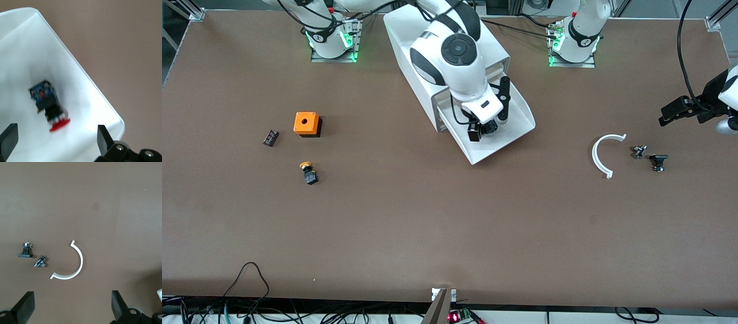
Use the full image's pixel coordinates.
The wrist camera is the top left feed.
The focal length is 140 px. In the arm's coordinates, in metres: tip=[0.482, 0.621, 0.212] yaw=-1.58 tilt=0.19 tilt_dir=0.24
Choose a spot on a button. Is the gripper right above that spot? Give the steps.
Button: pixel (46, 104)
Where the gripper would land: (62, 118)
Offset right in the image ≈ -0.024 m
Offset up in the image ≈ 0.023 m
Image right, in the arm's axes = (cos(yaw), sin(yaw)) = (cos(-1.58), sin(-1.58)) = (-0.009, -1.000)
Image up, in the arm's axes = (-sin(yaw), cos(yaw)) = (1.000, -0.009)
Move = offset right × image right + offset up × image up = -0.024 × (-0.009, -1.000) + 0.023 × (1.000, -0.009) = (0.023, 0.024) m
New position = tip + move = (0.482, 0.621) + (0.023, 0.024) = (0.505, 0.645) m
Distance to move = √(0.023² + 0.024²) = 0.033 m
Lined up (within 0.02 m)? 0.033 ≥ 0.02, so no
